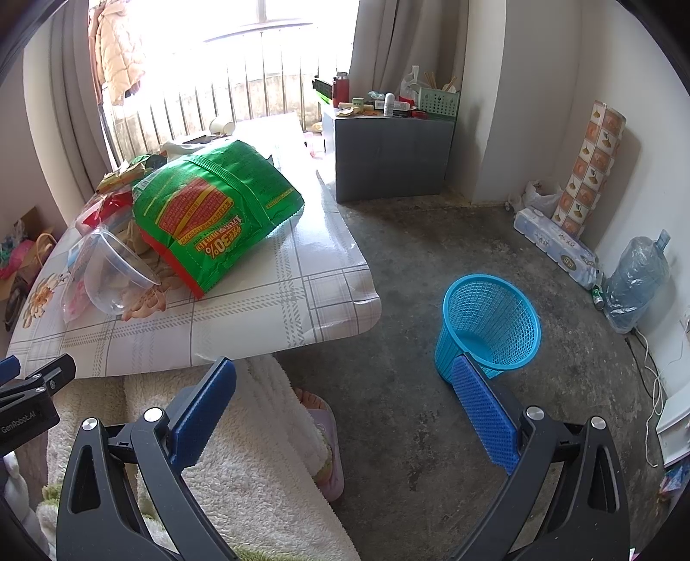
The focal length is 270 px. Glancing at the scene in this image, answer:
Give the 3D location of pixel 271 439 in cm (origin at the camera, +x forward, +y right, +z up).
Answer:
(18.6, -5.9, -12.7)

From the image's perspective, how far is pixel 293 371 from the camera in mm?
665

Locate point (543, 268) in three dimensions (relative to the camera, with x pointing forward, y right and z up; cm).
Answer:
(91.2, 88.0, 7.5)

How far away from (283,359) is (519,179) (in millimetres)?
1424

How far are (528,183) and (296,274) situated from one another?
1505 mm

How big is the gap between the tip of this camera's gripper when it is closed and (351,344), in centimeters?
60.1

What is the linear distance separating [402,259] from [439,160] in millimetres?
577

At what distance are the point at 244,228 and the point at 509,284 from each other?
605 millimetres

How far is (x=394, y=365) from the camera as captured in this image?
67.1 centimetres

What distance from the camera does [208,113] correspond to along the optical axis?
5.556 ft

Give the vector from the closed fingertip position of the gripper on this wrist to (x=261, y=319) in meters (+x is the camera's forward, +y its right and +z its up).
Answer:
(0.064, -0.062, 0.011)

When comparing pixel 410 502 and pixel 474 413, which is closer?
pixel 474 413

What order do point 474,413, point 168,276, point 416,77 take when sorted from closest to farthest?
point 474,413 < point 168,276 < point 416,77

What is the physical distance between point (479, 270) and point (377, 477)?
78.0cm

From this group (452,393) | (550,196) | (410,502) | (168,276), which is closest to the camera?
(168,276)

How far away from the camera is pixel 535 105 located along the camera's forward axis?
78.6cm

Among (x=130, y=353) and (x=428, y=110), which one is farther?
(x=428, y=110)

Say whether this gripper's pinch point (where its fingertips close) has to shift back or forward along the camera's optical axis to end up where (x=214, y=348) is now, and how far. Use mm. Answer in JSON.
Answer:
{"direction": "forward", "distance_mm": 48}

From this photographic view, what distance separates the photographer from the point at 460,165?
3.903 ft

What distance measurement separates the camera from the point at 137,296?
0.210m

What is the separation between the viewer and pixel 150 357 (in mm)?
169

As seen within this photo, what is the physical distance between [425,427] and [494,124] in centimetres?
120.9

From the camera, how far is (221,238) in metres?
0.210

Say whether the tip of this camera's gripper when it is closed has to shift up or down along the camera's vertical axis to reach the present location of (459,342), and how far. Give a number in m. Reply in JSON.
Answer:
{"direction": "down", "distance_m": 0.075}

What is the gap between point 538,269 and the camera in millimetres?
906

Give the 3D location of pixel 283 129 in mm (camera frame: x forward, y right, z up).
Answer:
(561, -144, 383)

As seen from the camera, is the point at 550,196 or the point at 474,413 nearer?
the point at 474,413
